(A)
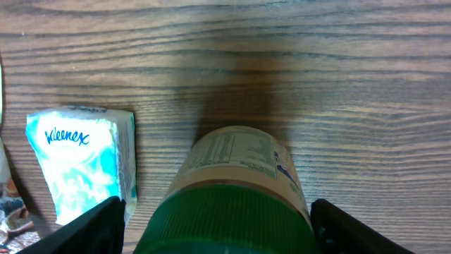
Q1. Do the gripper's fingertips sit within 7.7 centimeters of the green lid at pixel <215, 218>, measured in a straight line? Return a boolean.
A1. True

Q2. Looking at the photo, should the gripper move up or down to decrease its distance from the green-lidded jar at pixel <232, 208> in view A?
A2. Up

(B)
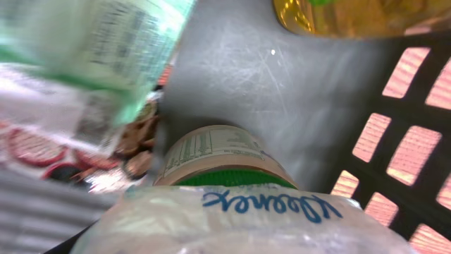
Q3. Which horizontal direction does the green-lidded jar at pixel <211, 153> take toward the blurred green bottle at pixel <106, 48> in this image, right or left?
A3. Left

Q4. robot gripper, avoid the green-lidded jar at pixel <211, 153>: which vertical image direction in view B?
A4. Down

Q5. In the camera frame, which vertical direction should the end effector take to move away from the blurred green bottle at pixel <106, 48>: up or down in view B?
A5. Down

